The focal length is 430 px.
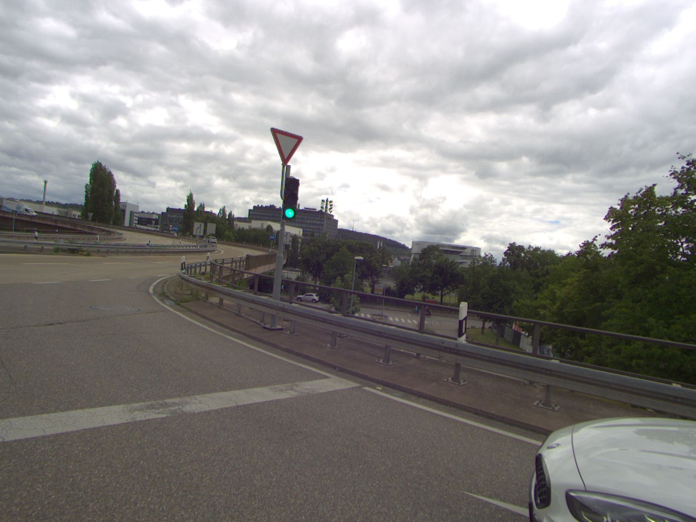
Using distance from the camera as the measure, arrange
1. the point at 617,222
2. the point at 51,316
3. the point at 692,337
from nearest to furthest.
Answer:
the point at 51,316 → the point at 692,337 → the point at 617,222

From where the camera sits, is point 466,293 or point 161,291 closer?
point 161,291

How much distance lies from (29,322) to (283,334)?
4.49 m

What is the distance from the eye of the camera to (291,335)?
904 centimetres

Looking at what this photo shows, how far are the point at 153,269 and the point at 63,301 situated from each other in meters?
16.3

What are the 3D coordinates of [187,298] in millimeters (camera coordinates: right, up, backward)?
(-5055, -1144, -13600)

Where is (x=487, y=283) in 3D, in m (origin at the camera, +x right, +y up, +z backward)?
(17.39, -2.72, -53.04)

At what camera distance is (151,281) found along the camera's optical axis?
19.5 m

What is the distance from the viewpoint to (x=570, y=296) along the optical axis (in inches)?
888

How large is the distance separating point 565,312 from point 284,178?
18.8 m

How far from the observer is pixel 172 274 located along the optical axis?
80.9 feet

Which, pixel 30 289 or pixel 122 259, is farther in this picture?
pixel 122 259

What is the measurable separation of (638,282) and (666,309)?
1.41 meters

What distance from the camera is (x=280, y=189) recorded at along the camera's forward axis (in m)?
9.68

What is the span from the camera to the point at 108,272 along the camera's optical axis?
2188cm

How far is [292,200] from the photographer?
9.48m

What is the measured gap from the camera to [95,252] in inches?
1380

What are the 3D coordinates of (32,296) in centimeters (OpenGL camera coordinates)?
(-788, -86, -1090)

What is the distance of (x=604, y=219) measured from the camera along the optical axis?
23027 mm

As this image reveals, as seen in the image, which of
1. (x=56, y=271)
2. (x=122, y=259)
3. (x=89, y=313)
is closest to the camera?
(x=89, y=313)

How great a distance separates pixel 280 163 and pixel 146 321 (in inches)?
173

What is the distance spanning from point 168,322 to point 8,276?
9606 mm
